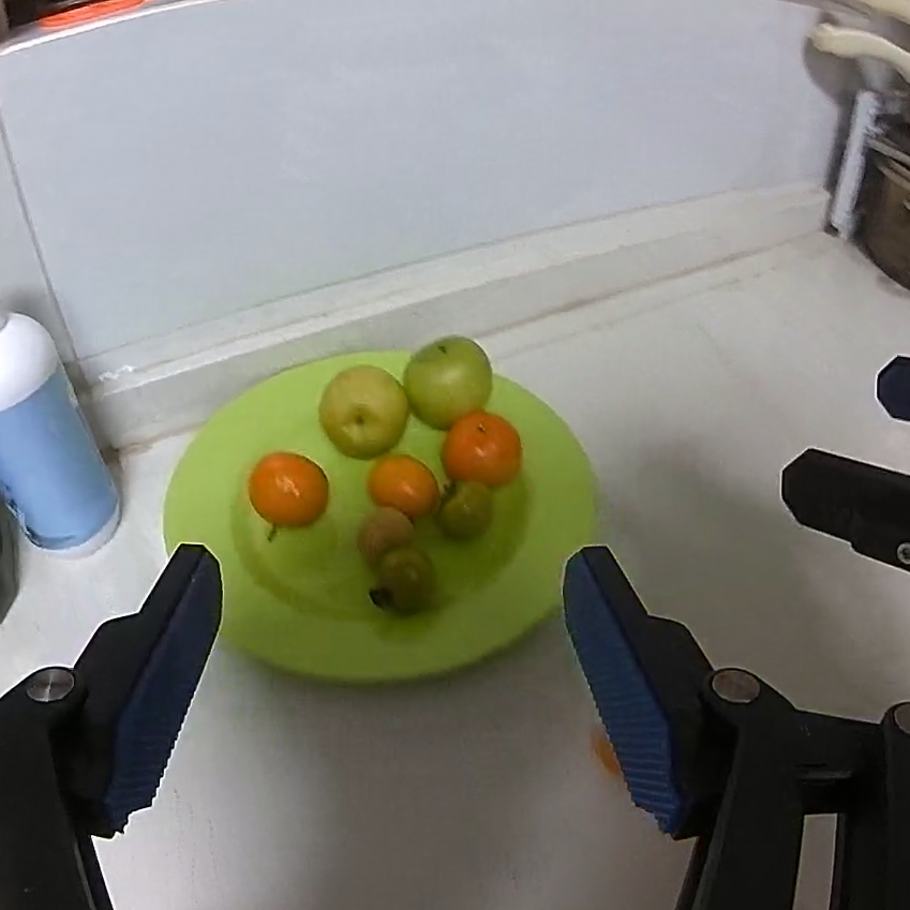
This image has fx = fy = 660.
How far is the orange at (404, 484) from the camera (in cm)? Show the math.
Physical size ~ 3.7 cm
Edge pixels: (370, 471), (439, 498)
Size in the image = sqrt((439 - 370)**2 + (498 - 471)**2) = 74 px
Depth = focal length * physical size / size in the image = 660 * 3.7 / 74 = 33.0 cm
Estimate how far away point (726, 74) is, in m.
0.444
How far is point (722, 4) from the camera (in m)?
0.400
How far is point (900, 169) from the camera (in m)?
0.470
